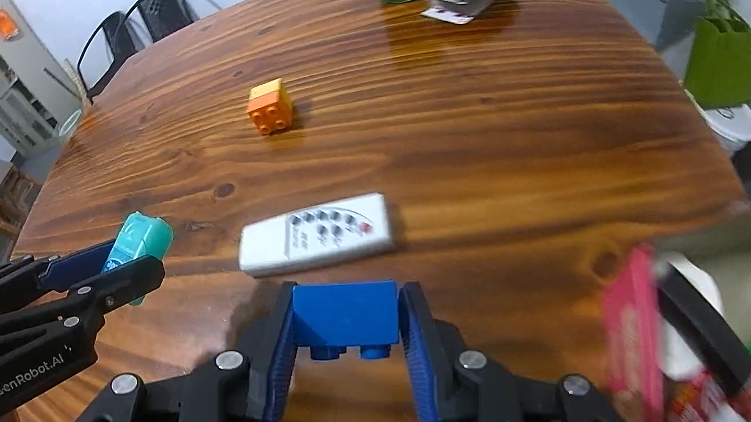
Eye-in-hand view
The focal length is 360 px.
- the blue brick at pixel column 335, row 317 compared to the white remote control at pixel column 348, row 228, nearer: the blue brick
